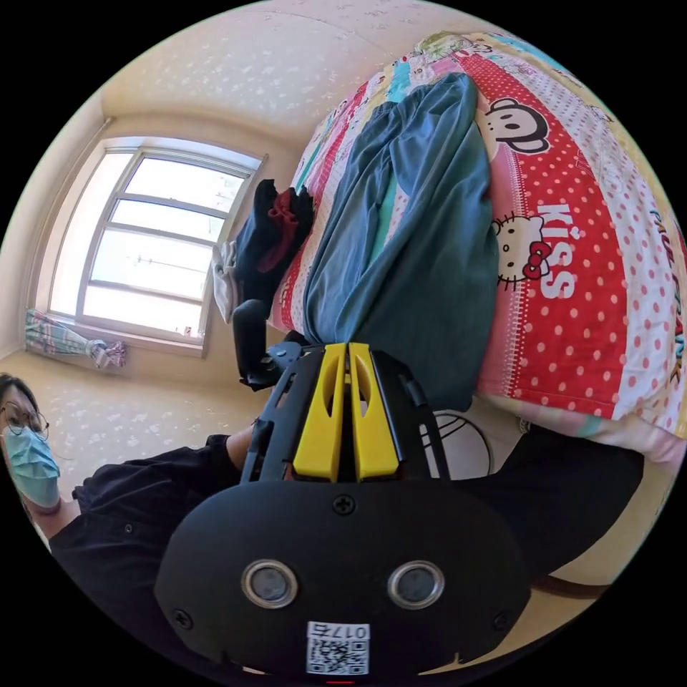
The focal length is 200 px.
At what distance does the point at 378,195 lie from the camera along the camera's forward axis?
0.33 meters

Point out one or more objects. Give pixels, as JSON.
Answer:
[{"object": "jeans", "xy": [423, 236]}]

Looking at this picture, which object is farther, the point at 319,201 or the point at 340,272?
the point at 319,201

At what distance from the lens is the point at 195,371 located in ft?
4.77

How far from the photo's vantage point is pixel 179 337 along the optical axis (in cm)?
137.4

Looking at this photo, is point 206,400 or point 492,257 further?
point 206,400

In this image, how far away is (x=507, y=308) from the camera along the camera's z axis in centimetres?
15.1

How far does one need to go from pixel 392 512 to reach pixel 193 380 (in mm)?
1939

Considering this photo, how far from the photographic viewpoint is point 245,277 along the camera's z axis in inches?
26.16

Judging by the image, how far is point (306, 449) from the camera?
64mm

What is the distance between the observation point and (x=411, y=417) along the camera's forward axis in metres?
0.07

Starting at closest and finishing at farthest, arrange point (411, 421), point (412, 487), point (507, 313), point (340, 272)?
point (412, 487), point (411, 421), point (507, 313), point (340, 272)

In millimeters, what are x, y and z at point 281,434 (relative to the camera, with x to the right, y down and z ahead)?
(-23, 30, 68)

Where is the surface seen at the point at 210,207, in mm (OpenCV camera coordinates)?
(-1251, -1352, 1349)

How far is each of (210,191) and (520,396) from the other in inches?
95.74

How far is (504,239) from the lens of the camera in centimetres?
15.0

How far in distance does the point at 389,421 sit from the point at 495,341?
0.16 metres

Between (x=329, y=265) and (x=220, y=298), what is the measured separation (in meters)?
0.59
